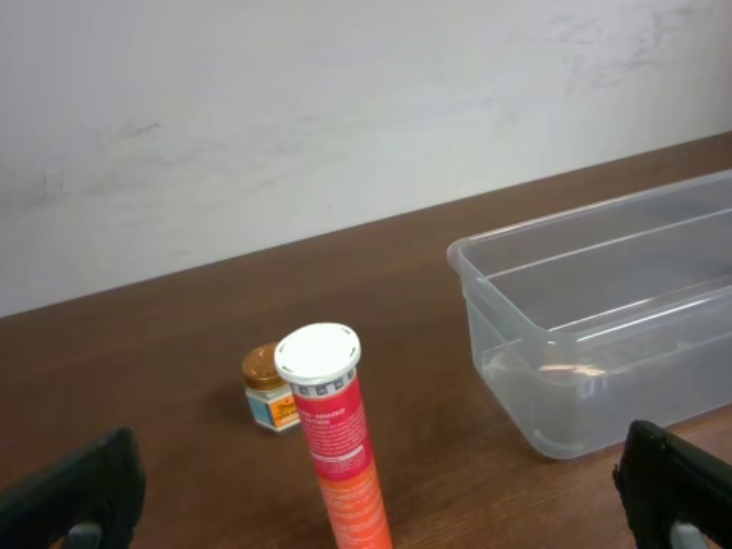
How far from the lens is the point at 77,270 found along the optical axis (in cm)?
58.4

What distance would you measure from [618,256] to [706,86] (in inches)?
21.73

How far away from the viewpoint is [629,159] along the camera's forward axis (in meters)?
0.719

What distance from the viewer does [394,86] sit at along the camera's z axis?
1.954 ft

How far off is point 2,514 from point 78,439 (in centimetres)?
37.1

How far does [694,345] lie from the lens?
10.11 inches

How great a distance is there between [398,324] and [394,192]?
0.852ft

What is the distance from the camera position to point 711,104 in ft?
2.422

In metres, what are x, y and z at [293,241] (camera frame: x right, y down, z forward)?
(-0.092, -0.042, 0.643)

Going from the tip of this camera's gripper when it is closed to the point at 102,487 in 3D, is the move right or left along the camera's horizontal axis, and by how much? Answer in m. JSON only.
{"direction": "left", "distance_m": 0.047}

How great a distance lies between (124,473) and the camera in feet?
0.297

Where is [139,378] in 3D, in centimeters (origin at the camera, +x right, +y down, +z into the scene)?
(-19.6, 9.1, 43.6)

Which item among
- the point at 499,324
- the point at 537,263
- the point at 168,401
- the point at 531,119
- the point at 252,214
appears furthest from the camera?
the point at 531,119

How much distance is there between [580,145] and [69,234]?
0.672 meters

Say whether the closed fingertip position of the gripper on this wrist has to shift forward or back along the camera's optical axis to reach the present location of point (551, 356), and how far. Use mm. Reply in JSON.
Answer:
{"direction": "forward", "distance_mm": 146}

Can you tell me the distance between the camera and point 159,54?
51.6cm

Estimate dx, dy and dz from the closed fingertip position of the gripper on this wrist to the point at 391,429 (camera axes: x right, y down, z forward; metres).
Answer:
(0.015, 0.071, 0.241)

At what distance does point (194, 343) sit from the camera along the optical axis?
0.470 meters

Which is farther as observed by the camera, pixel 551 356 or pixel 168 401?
pixel 168 401

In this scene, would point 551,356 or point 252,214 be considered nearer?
point 551,356

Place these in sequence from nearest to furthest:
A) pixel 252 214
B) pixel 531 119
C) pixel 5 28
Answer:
pixel 5 28, pixel 252 214, pixel 531 119

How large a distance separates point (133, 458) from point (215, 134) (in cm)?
52.2

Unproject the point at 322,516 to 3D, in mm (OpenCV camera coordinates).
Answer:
(-25, 140, 286)

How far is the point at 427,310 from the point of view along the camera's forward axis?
454mm

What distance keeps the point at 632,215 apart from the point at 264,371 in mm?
285

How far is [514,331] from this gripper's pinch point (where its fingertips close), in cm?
18.0
